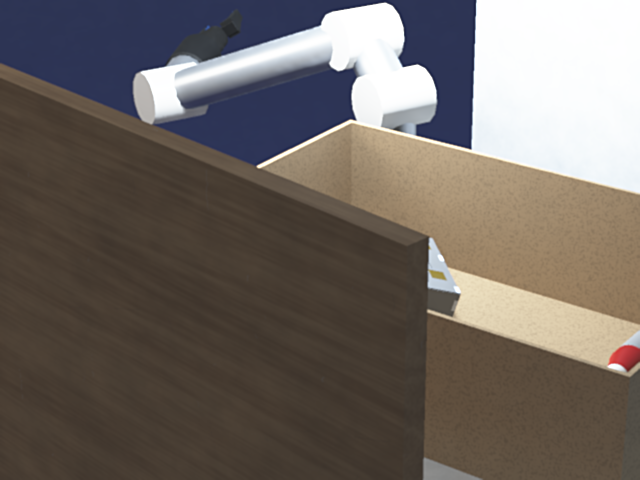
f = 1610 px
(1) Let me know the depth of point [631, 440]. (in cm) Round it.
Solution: 153 centimeters
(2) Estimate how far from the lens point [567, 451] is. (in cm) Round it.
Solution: 156 centimeters
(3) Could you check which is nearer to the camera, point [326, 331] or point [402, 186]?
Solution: point [326, 331]
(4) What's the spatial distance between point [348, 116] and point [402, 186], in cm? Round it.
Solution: 293 centimeters
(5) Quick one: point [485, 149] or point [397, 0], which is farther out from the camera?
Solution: point [397, 0]
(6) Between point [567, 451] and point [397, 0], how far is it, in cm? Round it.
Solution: 471 centimeters
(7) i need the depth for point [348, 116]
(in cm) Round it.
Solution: 499 centimeters
